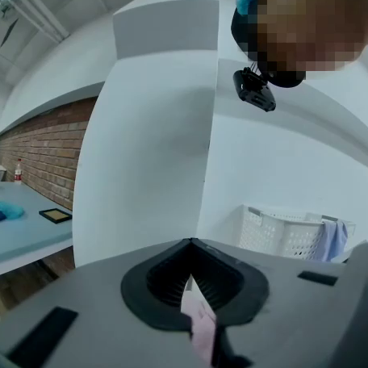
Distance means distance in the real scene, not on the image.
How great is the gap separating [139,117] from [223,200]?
0.395 meters

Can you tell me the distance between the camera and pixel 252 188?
43.3 centimetres

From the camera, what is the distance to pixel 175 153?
28.0 cm

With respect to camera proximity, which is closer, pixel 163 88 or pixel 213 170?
pixel 163 88

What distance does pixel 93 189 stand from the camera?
31.3cm

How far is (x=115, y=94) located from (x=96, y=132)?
145 millimetres

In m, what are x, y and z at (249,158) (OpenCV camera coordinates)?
(0.259, -0.100, 0.438)

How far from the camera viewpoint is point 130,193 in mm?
294

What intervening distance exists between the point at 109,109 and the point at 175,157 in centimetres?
27.6

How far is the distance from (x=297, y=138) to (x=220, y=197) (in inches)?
18.13

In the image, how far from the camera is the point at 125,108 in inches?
12.08

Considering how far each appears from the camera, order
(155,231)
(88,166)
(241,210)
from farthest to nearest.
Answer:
1. (241,210)
2. (88,166)
3. (155,231)

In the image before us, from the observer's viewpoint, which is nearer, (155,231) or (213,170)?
(155,231)

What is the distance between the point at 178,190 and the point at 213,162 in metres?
0.241

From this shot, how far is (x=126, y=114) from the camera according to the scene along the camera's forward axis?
0.999 feet

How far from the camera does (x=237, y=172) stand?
443 millimetres

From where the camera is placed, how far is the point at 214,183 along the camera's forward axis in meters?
0.453

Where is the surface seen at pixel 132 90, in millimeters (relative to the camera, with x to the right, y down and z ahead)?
(-165, -290, 307)

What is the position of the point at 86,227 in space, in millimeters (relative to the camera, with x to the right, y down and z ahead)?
(-309, 140, 316)

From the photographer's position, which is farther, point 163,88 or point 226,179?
point 226,179

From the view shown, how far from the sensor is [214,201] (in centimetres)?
45.1

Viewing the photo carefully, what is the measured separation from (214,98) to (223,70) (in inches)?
9.71

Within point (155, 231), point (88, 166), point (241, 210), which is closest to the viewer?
point (155, 231)
